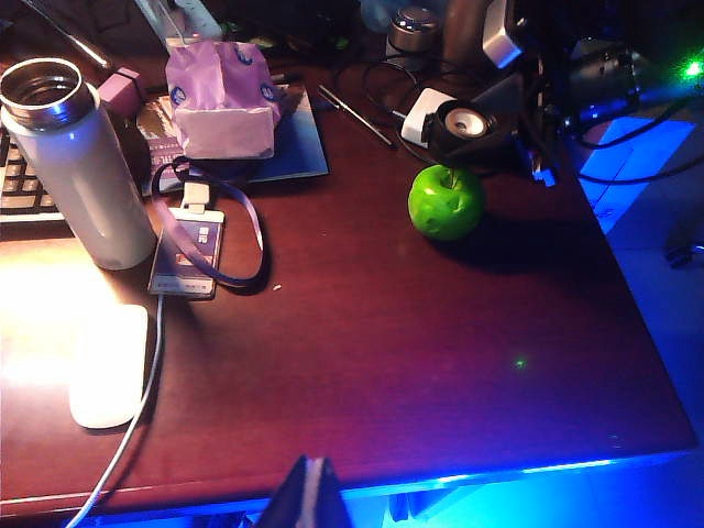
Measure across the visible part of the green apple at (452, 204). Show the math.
Actual size ≈ 7.8 cm
Opposite edges: (408, 197), (483, 210)
Size in the image = √((483 − 408)² + (210 − 197)²) = 76 px
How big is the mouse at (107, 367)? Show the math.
Actual size ≈ 11.1 cm
Opposite edges: (103, 428), (112, 306)
Size in the image = √((112 − 103)² + (428 − 306)²) = 122 px
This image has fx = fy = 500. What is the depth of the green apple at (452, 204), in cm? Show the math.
Distance from the camera = focal length × actual size / size in the image = 500 × 7.8 / 76 = 51.3 cm
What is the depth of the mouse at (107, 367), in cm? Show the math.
Distance from the camera = focal length × actual size / size in the image = 500 × 11.1 / 122 = 45.5 cm
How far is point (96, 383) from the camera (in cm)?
43.0
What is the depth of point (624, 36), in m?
0.377
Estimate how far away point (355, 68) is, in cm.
71.2
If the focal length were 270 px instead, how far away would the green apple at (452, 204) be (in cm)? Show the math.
Distance from the camera = focal length × actual size / size in the image = 270 × 7.8 / 76 = 27.7 cm
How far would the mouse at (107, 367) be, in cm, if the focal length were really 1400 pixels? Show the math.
Distance from the camera = focal length × actual size / size in the image = 1400 × 11.1 / 122 = 127.4 cm
